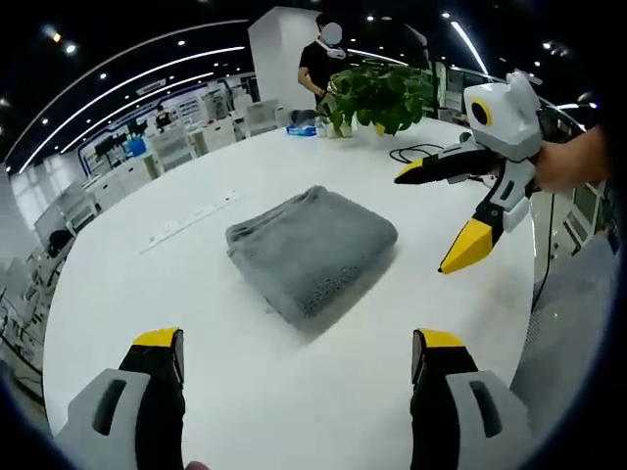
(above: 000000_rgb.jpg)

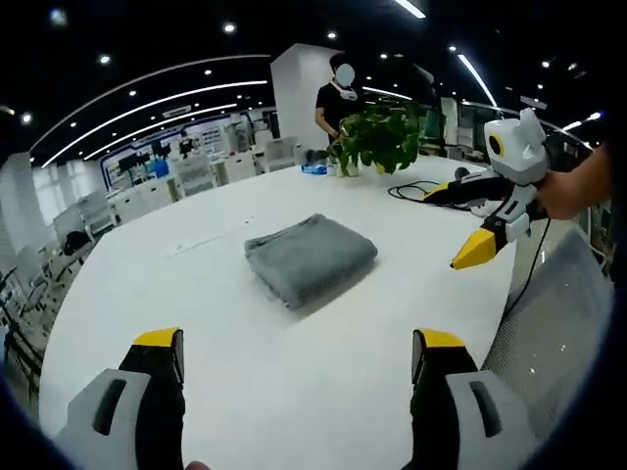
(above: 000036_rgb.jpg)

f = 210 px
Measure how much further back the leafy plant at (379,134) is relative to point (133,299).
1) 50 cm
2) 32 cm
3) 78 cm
2
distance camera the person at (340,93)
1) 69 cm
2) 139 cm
2
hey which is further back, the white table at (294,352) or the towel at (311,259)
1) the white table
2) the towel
2
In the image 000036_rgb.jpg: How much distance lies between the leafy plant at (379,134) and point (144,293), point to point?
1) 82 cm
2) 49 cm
1
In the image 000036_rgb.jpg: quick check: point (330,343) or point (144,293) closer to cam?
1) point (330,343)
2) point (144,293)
1
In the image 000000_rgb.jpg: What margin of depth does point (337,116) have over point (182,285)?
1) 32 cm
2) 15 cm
1
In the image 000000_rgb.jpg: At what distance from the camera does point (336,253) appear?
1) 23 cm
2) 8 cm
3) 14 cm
1
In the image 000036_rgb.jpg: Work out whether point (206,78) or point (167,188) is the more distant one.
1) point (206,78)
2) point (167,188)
1
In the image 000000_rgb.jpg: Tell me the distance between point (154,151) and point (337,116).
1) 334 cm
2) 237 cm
2
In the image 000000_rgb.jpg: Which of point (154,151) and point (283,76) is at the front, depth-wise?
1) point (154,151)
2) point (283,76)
1
